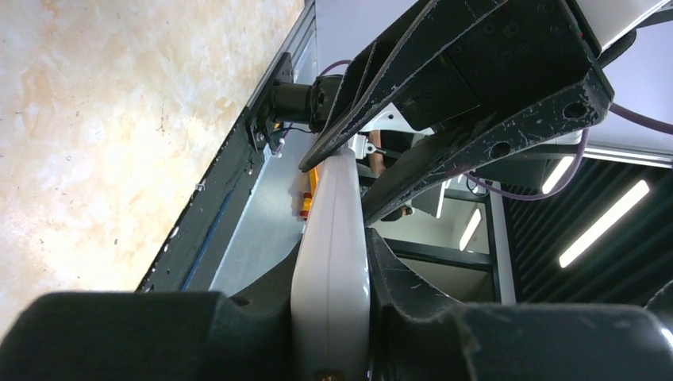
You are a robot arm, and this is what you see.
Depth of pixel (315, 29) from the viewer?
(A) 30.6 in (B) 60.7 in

A

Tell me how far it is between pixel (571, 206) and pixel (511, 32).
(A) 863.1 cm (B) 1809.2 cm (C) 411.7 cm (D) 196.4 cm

C

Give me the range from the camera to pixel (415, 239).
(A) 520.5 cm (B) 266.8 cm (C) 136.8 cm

A

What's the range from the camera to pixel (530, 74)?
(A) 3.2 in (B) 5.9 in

B

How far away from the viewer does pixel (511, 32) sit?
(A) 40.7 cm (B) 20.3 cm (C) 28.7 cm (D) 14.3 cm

D

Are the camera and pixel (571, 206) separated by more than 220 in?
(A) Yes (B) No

B

